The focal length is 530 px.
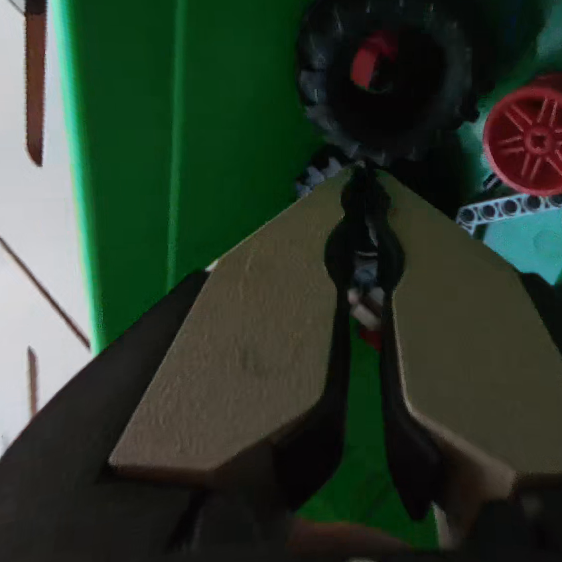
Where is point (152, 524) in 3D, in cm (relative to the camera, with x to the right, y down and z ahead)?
(-1.3, 2.6, 6.6)

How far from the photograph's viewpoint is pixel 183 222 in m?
0.166

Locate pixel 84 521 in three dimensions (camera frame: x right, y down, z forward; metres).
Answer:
(-0.021, 0.026, 0.067)

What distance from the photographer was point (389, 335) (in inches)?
3.28

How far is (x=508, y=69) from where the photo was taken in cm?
14.4

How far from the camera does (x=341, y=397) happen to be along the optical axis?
78mm

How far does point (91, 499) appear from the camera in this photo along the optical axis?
0.227ft

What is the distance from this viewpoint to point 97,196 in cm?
13.9

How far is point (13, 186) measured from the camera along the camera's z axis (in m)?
0.473

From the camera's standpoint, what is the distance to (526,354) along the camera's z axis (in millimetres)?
76

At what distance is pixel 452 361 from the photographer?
7.7 centimetres

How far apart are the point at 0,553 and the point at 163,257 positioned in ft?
0.366

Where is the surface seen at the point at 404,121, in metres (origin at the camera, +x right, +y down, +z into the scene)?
(0.035, -0.045, 0.141)
